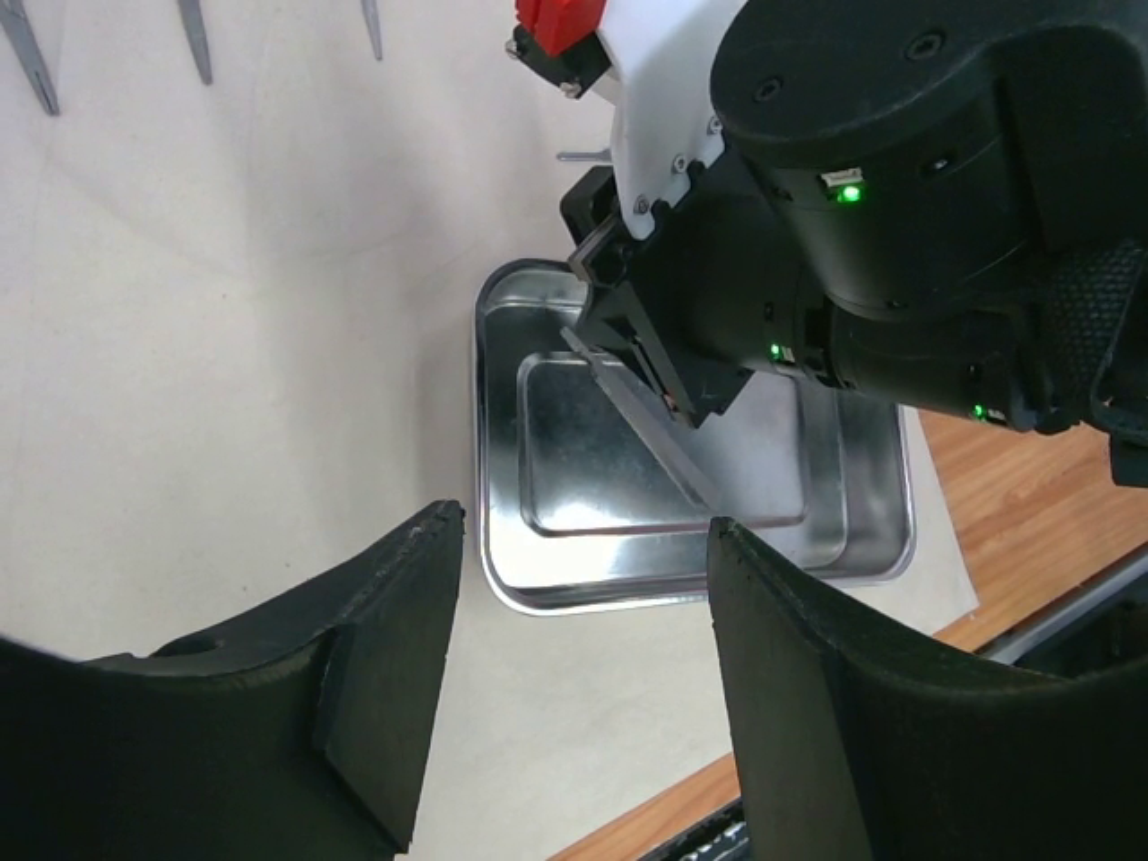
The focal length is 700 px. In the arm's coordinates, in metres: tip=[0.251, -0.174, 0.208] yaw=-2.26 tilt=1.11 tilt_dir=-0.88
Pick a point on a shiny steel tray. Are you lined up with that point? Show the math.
Shiny steel tray: pixel (587, 528)
Spot straight below the gripper: (439, 552)
Error right in the picture ≈ 0.073 m
Error up in the picture ≈ 0.015 m
Picture right, in the arm's axes = (cos(yaw), sin(yaw)) = (cos(-2.26), sin(-2.26)) = (-0.636, -0.772)
Picture up, in the arm's axes = (-sin(yaw), cos(yaw)) = (0.772, -0.636)
Move = error right × picture right + error up × picture up = 0.073 × (-0.636, -0.772) + 0.015 × (0.772, -0.636) = (-0.035, -0.066) m
Target = tip + move = (0.251, -0.174) + (-0.035, -0.066) = (0.216, -0.240) m
Length of the move = √((-0.035)² + (-0.066)²) = 0.075 m
Lined up (within 0.02 m)? 0.075 ≥ 0.02, so no
